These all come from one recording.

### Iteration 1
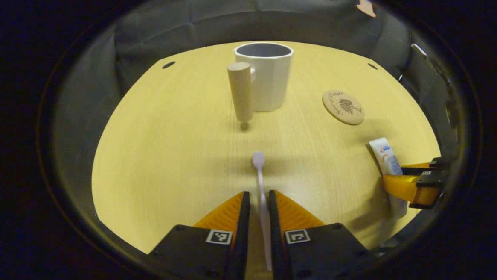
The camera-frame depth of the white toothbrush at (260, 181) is 157 millimeters.
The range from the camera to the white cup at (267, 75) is 158 millimeters.

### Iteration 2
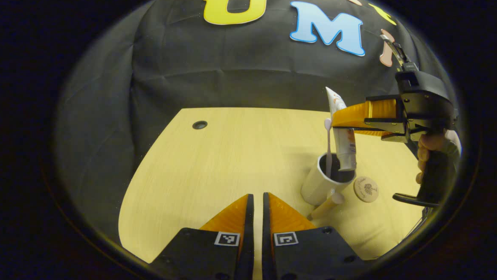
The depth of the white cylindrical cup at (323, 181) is 203 millimeters.
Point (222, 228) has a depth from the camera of 80 millimeters.
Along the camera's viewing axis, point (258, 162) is 372 millimeters out.
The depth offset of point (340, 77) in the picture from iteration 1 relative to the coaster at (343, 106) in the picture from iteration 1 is 60 millimeters.

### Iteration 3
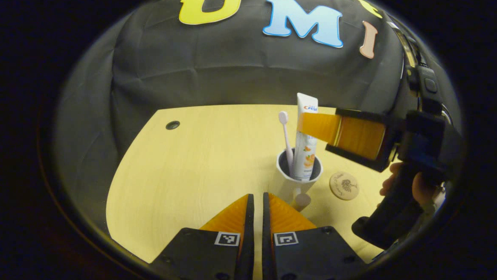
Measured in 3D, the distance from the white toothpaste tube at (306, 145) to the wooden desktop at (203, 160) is 273 millimeters.

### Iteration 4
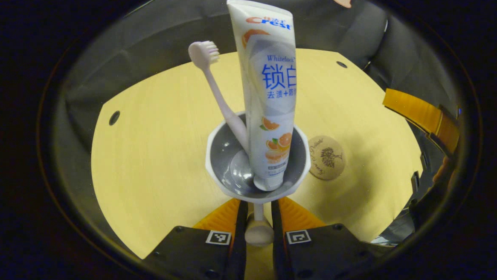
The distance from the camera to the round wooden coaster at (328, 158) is 251 millimeters.
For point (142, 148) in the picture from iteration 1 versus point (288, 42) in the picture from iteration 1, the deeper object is point (288, 42) in the picture from iteration 1.
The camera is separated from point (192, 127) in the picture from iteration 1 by 216 millimeters.
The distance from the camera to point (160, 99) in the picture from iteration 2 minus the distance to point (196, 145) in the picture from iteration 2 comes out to 225 millimeters.
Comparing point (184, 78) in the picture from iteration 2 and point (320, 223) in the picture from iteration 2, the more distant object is point (184, 78) in the picture from iteration 2.
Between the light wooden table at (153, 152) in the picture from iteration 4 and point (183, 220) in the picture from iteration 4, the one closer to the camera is point (183, 220) in the picture from iteration 4.
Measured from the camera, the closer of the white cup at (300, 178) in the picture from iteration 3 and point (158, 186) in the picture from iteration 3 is the white cup at (300, 178) in the picture from iteration 3.
